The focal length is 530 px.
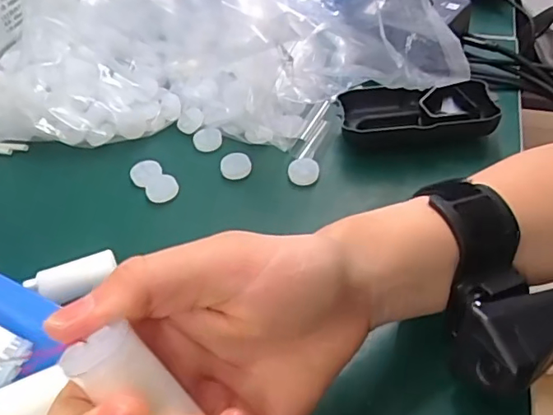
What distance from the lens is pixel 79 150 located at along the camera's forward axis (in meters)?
0.406

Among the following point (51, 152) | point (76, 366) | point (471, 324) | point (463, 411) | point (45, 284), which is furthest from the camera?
point (51, 152)

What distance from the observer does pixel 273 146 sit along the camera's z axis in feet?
1.254

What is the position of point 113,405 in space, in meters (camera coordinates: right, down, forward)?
(-0.044, 0.054, 0.150)

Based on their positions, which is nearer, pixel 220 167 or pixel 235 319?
pixel 235 319

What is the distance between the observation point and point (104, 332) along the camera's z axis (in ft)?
0.512

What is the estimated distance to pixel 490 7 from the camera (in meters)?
0.508

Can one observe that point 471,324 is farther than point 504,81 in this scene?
No

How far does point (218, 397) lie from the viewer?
0.185 m

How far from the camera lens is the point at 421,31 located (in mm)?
337

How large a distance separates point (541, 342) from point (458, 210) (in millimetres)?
63

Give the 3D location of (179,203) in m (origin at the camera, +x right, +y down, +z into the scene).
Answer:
(-0.065, -0.003, 0.361)

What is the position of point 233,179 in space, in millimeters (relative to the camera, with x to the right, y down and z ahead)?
(-30, -20, 368)

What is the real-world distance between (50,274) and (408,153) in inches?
9.41

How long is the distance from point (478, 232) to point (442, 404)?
0.083 m

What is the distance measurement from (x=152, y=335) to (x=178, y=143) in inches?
9.57

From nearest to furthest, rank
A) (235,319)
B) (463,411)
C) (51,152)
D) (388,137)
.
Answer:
(235,319), (463,411), (388,137), (51,152)

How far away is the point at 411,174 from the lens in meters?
0.364

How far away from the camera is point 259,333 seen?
6.94 inches

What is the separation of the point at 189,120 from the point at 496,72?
0.834 ft

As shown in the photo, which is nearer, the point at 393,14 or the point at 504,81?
the point at 393,14

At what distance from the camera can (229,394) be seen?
0.615ft

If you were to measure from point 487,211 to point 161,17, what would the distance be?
15.04 inches
